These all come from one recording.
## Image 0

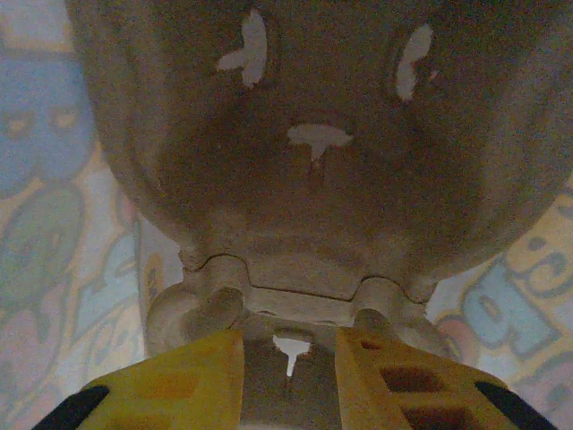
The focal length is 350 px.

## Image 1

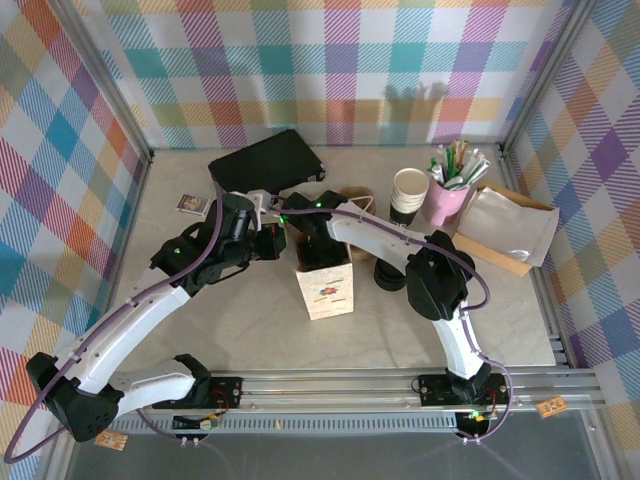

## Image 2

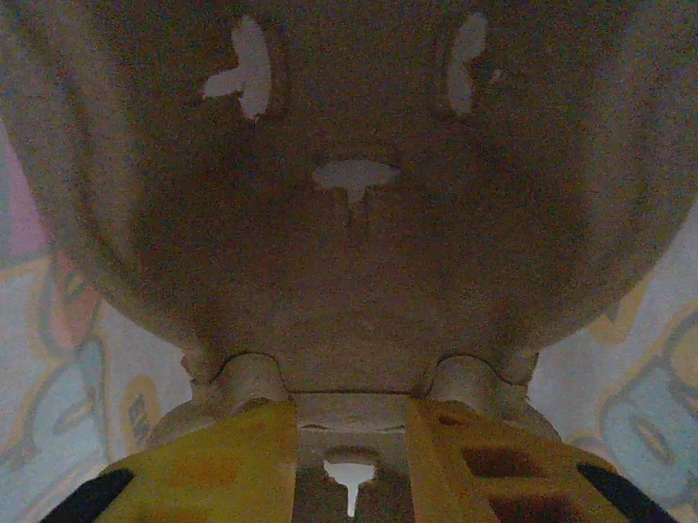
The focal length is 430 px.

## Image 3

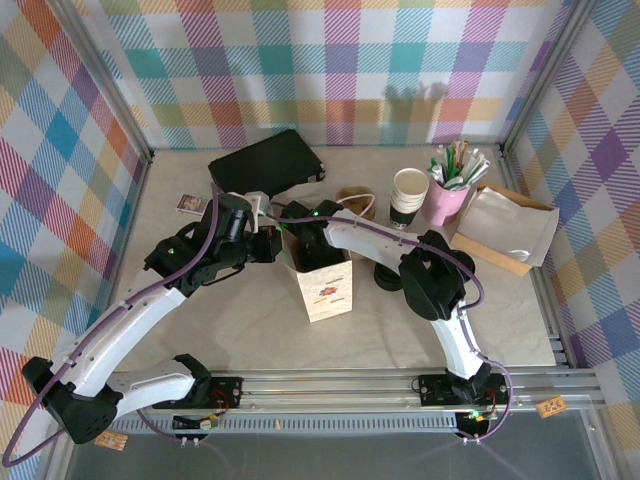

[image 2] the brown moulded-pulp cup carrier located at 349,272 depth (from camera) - 0.099 m
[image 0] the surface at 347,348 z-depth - 0.079 m
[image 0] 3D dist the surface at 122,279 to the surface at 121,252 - 0.017 m
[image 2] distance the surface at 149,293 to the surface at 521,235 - 0.081 m
